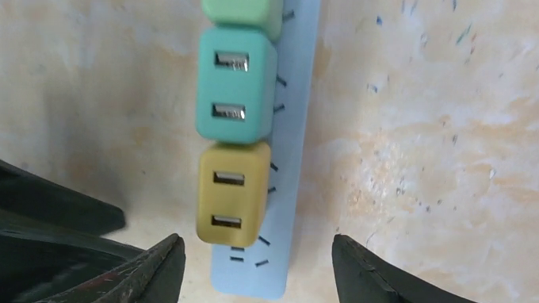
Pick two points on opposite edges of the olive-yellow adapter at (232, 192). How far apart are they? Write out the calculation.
Real size ≈ 4.1 cm
Opposite edges: (230, 245), (235, 144)
Size in the image = √((235 - 230)² + (245 - 144)²) = 101 px
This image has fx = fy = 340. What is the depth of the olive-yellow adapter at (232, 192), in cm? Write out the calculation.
Depth = focal length · real size / size in the image = 340 · 4.1 / 101 = 13.8 cm
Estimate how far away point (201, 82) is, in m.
0.124
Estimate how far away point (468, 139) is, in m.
0.190
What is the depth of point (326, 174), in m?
0.203
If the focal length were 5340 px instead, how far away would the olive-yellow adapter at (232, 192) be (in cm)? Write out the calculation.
Depth = focal length · real size / size in the image = 5340 · 4.1 / 101 = 216.8 cm
